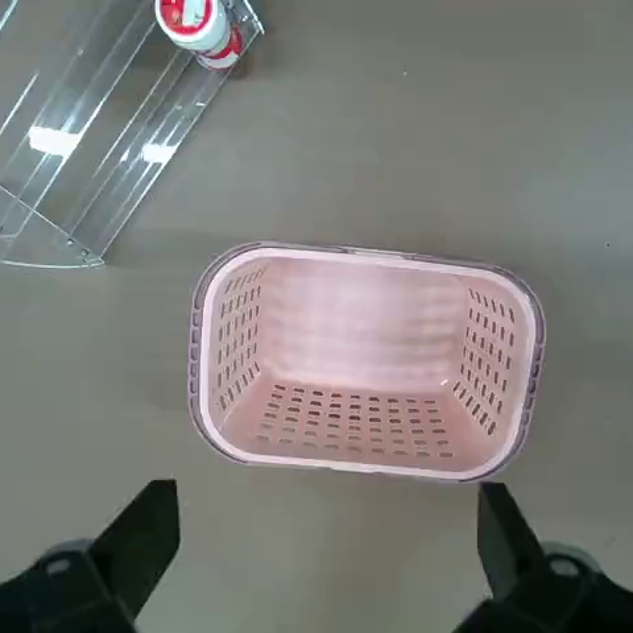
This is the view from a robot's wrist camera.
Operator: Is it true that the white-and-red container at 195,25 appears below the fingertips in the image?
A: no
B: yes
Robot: A
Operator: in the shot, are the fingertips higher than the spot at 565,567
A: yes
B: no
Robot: A
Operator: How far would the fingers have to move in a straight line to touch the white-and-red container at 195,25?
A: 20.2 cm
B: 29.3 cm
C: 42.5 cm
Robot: C
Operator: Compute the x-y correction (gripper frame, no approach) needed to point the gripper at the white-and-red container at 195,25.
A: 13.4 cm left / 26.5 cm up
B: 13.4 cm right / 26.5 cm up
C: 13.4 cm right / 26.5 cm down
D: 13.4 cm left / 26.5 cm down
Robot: A
